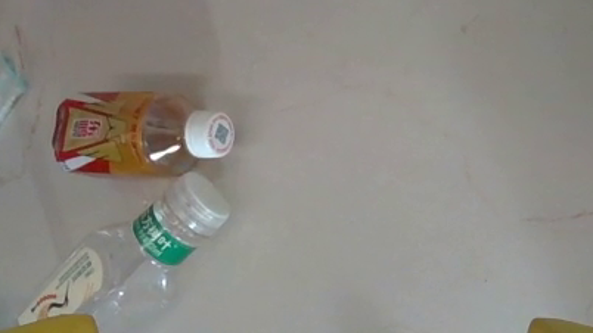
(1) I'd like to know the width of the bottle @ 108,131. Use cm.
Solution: 5.4 cm
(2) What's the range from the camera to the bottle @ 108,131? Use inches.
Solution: 14.9 in
